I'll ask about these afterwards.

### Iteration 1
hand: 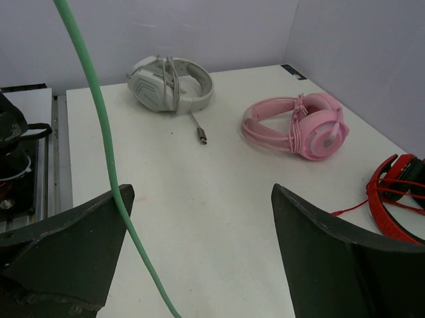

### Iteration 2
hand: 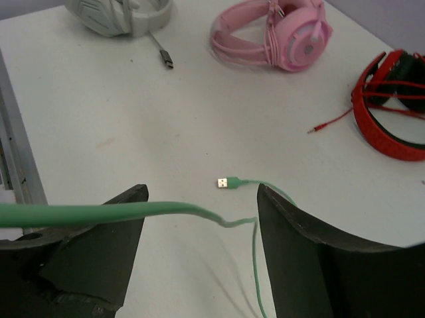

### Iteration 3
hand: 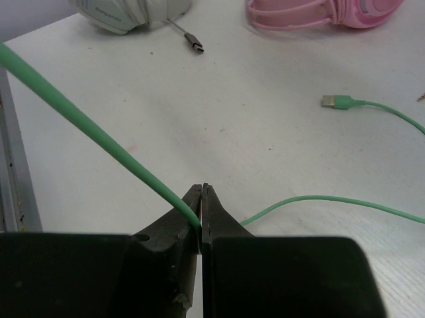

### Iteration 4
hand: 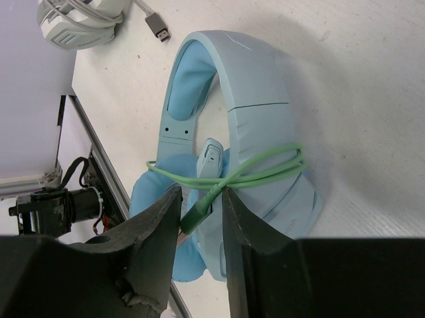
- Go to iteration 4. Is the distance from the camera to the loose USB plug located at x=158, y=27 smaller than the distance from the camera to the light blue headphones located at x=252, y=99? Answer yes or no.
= No
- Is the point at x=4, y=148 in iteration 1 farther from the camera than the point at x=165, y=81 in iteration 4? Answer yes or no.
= Yes
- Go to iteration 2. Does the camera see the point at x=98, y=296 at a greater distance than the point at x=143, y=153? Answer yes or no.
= No
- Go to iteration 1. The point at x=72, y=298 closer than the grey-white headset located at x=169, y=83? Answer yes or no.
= Yes
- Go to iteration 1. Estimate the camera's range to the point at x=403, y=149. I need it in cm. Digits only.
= 60.1
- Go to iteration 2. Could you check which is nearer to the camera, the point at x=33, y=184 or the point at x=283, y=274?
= point at x=283, y=274
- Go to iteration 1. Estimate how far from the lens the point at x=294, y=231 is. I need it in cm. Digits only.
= 11.4
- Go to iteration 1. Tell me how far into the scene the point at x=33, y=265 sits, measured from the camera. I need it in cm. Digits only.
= 6.6
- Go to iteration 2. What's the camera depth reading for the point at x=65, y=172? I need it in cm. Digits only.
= 37.1
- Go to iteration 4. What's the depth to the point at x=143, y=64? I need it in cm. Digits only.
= 37.2
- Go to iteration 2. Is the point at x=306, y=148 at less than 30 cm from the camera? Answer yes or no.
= No
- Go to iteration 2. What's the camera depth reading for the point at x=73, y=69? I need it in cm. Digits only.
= 47.7
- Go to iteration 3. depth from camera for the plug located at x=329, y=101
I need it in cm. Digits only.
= 28.6
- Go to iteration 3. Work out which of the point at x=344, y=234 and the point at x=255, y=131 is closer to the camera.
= point at x=344, y=234
